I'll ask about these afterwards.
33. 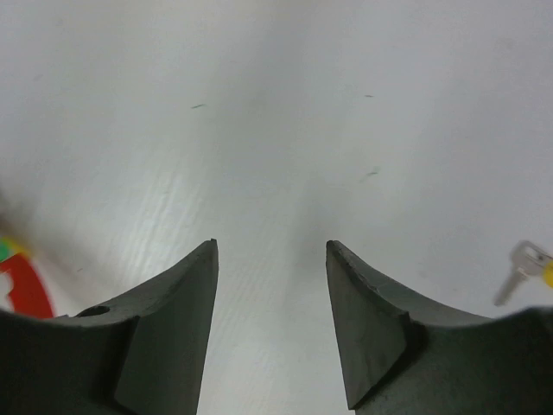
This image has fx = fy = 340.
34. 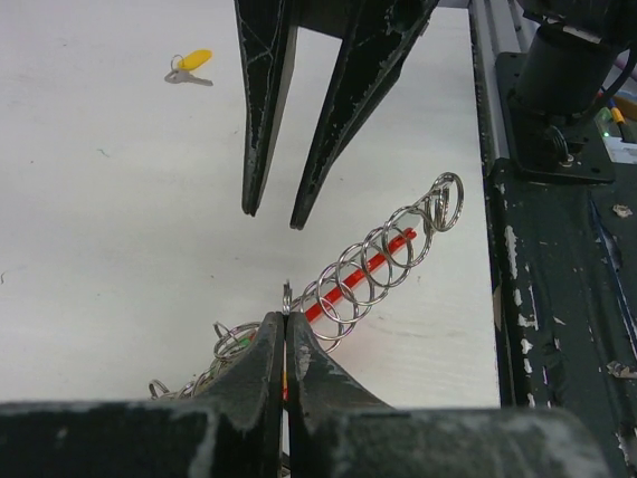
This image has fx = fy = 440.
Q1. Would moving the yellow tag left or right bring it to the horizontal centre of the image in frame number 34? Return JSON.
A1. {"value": "right"}

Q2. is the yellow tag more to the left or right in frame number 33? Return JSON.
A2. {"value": "right"}

